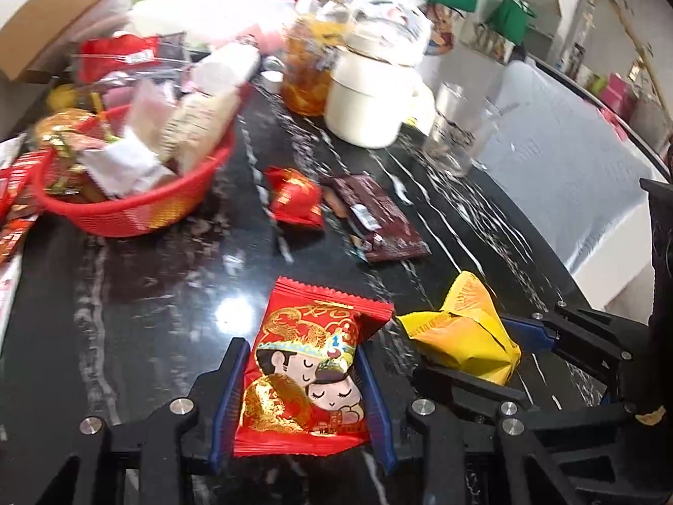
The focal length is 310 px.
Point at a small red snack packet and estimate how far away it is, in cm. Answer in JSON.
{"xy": [296, 197], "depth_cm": 23.5}
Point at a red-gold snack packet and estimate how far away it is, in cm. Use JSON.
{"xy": [301, 406], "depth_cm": 9.9}
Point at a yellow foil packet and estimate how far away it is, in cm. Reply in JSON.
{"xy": [468, 335], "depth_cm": 11.8}
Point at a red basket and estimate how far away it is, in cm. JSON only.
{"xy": [172, 206], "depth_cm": 21.1}
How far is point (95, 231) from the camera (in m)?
0.197
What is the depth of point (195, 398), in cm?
8.3
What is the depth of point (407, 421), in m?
0.074
